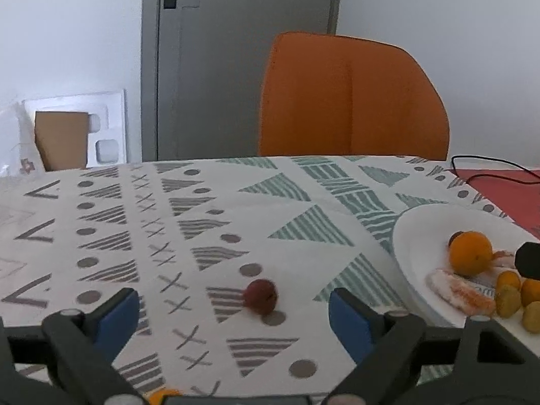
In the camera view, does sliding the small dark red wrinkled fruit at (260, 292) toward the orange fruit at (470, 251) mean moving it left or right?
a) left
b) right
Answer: b) right
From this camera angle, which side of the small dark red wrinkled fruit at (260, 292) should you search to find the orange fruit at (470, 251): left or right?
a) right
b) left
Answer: a) right
